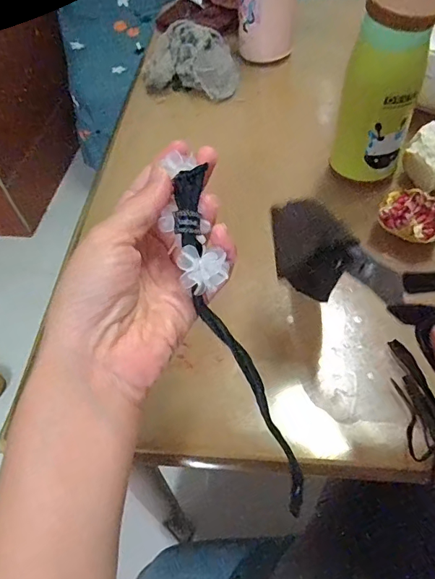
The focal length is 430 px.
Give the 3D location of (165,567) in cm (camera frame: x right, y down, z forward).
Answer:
(-6.8, 36.6, 57.0)

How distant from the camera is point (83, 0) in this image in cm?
140.5

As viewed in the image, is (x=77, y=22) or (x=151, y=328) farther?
(x=77, y=22)

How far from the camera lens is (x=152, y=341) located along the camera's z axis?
0.676 feet

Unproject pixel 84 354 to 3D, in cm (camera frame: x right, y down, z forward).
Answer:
(-5.8, 2.9, 18.9)

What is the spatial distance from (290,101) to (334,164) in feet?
0.972

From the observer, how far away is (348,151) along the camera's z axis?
1.476 ft

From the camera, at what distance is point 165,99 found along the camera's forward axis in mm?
616

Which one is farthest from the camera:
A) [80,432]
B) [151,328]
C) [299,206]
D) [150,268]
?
[299,206]

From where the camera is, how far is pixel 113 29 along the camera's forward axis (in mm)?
1484

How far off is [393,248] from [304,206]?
17.5 cm

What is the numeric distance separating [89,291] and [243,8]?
57.0 centimetres

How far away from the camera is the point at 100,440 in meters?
0.192

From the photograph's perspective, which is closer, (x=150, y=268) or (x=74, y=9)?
(x=150, y=268)

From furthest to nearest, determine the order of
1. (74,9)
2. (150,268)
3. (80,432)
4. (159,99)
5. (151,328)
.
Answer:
(74,9) → (159,99) → (150,268) → (151,328) → (80,432)

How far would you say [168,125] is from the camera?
632 millimetres

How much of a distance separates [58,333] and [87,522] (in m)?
0.085

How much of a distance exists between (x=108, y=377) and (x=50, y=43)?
1532mm

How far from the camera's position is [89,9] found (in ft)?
4.697

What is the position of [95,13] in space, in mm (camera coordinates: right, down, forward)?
(-407, -925, 1447)

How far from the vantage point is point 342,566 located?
476 mm

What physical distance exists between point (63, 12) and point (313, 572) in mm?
1642

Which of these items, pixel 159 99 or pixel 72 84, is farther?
pixel 72 84
